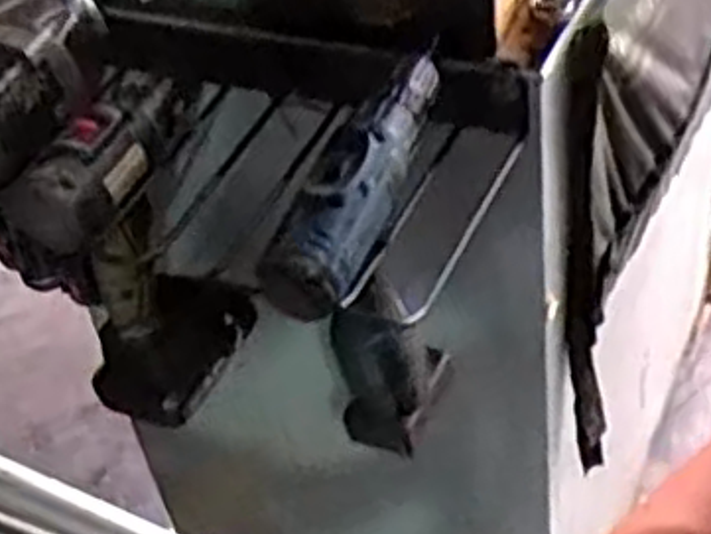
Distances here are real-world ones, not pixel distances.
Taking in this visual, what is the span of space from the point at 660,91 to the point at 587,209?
0.443 feet

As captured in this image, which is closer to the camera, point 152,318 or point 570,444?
point 152,318

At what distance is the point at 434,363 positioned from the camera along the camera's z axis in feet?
2.568

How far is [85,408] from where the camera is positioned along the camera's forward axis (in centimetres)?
191.8

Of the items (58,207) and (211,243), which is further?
(211,243)

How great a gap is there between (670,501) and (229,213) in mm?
477

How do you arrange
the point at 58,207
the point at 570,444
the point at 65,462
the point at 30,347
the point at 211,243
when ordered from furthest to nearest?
the point at 30,347, the point at 65,462, the point at 570,444, the point at 211,243, the point at 58,207

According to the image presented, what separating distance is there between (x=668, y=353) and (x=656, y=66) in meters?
0.837

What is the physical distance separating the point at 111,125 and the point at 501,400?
448 mm

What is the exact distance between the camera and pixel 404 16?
2.521 ft

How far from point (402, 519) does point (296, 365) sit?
0.772 feet

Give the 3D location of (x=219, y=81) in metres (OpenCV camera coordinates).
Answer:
(-0.097, -0.133, 0.841)

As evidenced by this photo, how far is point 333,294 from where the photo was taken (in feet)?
2.121

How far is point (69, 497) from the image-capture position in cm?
55.6

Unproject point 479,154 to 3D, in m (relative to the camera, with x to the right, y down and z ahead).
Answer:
(0.082, -0.074, 0.760)

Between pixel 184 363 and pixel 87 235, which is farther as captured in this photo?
pixel 184 363

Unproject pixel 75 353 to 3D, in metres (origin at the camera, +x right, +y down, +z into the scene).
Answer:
(-0.482, 0.150, 2.049)

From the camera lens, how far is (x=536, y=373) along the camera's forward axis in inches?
40.10

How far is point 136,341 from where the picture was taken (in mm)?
835

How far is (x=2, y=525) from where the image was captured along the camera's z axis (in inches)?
21.09

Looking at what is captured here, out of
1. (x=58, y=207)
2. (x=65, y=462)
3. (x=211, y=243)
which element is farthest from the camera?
(x=65, y=462)

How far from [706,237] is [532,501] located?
2.584ft

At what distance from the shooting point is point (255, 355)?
101.0 cm
